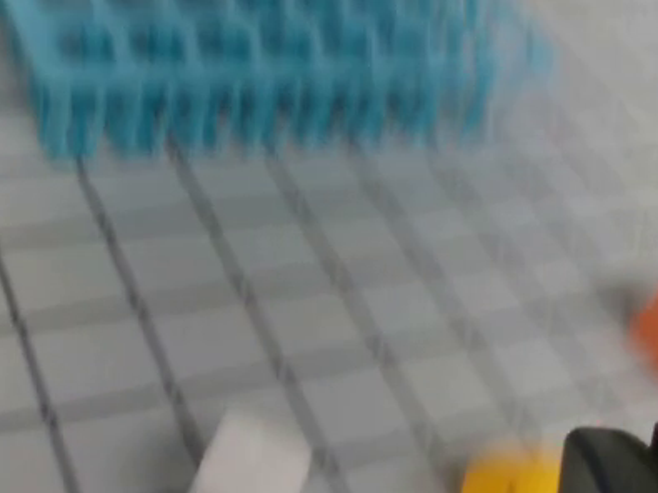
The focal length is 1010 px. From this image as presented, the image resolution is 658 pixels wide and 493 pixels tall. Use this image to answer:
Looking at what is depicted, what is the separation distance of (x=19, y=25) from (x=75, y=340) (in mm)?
146

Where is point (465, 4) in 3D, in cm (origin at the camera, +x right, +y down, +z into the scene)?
(7.4, -13.2, 56.1)

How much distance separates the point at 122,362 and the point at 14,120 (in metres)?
0.15

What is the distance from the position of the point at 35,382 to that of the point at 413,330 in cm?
17.8

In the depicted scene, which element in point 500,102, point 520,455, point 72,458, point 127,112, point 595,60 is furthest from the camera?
point 595,60

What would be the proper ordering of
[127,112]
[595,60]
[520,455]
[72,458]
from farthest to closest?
1. [595,60]
2. [127,112]
3. [520,455]
4. [72,458]

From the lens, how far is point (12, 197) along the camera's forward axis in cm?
44.1

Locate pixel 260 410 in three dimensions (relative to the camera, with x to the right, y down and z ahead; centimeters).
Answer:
(-2.7, 6.6, 40.7)

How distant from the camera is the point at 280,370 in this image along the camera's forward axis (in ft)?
1.40

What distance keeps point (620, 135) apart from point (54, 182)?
362 millimetres

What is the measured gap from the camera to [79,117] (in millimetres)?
455

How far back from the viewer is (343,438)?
1.353ft

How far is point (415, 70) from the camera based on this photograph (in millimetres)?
508

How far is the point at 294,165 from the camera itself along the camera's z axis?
52.8 centimetres

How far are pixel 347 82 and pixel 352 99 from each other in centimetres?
2.0

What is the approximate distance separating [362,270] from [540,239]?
120mm

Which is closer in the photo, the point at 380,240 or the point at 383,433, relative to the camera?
the point at 383,433

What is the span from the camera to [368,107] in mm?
527

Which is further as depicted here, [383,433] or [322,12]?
[322,12]

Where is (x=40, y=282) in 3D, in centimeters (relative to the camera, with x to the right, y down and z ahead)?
(-11.9, 1.5, 41.2)

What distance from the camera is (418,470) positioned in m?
0.41

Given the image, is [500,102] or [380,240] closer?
[380,240]

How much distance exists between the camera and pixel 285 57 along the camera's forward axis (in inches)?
19.47
